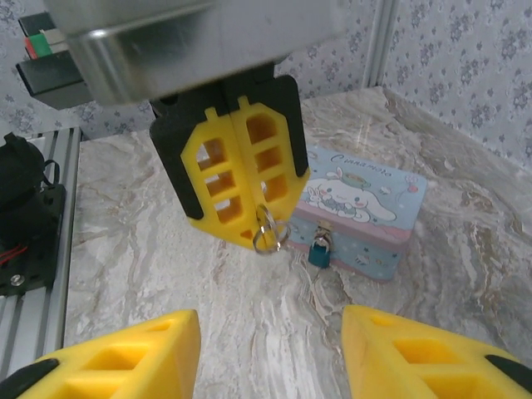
If the aluminium rail at x=59, y=286 were removed, would the number of items to the left of the gripper, from the camera's view, go down?
A) no
B) yes
B) yes
From the camera's view, can you rule out the small teal padlock at x=320, y=253 being to the left of the aluminium rail at x=59, y=286?
A) yes
B) no
A) yes
